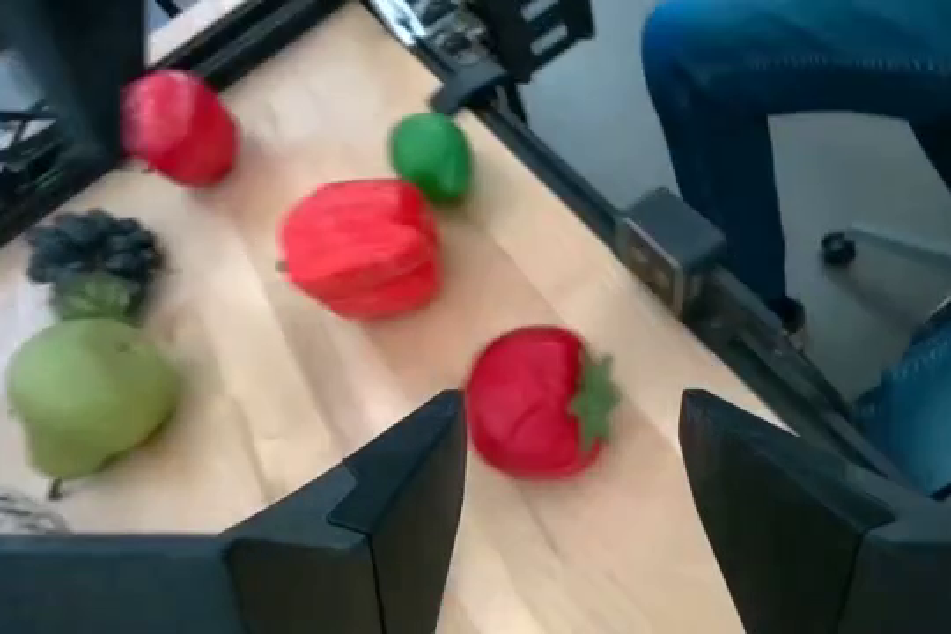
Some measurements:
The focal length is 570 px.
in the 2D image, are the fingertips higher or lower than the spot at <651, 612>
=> In the 2D image, the fingertips appear higher than the spot at <651, 612>.
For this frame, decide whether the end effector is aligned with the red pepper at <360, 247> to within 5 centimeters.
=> nope
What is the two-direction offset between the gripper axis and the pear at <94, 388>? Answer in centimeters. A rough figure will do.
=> Move 24 centimeters to the left and 8 centimeters down.
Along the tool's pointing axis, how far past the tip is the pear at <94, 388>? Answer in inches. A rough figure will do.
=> Approximately 7 inches.
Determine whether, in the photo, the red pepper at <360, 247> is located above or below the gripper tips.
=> In the photo, the red pepper at <360, 247> is above the gripper tips.
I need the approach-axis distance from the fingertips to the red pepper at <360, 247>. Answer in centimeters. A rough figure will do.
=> 19 centimeters more.
